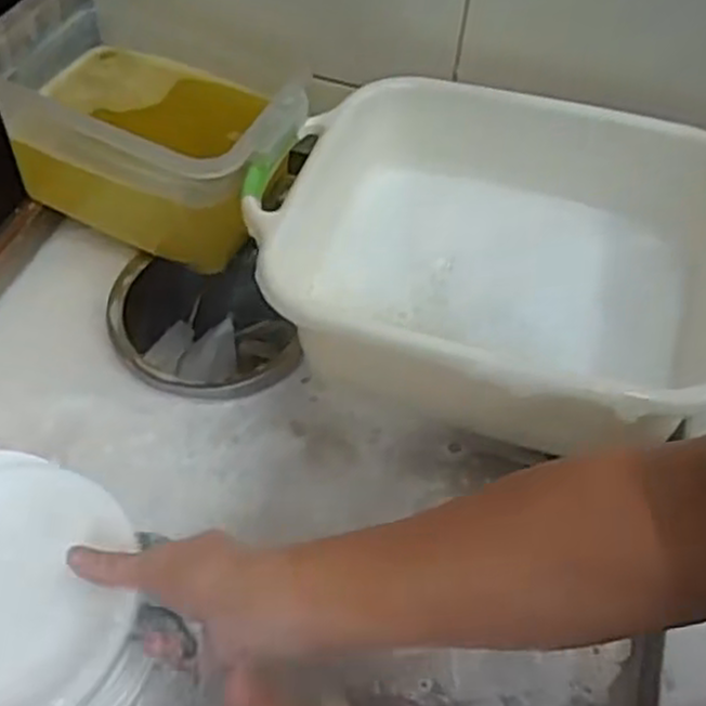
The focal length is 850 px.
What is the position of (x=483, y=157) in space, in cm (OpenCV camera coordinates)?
(12.1, -18.2, 79.1)

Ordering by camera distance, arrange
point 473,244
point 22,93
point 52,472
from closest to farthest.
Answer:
point 52,472 → point 22,93 → point 473,244

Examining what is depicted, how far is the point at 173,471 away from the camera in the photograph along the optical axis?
71.7cm

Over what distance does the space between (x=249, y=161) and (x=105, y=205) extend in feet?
0.555

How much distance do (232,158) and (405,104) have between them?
0.180m

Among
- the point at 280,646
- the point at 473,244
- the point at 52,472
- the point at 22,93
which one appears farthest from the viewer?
the point at 473,244

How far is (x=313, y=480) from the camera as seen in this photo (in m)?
0.717

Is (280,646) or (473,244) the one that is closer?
(280,646)

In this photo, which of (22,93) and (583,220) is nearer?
(22,93)

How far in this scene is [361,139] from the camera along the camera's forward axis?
766 mm

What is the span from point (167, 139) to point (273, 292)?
0.958 ft

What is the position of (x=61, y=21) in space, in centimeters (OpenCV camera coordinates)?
(-27.3, -31.1, 78.0)

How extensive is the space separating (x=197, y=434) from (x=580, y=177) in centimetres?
42.1

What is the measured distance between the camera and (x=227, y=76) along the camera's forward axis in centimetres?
84.4

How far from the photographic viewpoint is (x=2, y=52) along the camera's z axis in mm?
739

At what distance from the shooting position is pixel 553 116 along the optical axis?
2.542 ft

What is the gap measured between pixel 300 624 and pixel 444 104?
486 mm

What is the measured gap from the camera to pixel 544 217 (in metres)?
0.796

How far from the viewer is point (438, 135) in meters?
0.783

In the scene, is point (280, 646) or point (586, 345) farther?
point (586, 345)

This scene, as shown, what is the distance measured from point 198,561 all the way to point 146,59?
20.69 inches

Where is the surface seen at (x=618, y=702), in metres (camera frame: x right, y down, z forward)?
(0.184, 0.241, 0.606)

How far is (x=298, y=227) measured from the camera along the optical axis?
0.708 metres
